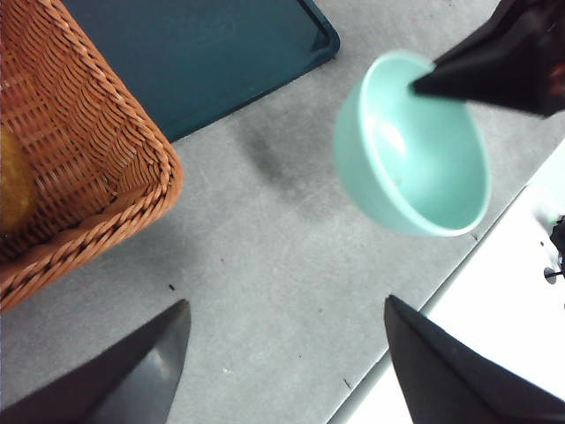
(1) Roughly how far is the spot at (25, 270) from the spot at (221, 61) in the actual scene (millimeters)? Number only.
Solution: 251
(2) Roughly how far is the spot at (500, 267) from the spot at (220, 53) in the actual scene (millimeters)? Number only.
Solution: 364
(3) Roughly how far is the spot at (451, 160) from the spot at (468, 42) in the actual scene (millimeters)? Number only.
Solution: 84
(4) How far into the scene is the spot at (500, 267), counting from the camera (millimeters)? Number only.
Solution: 434
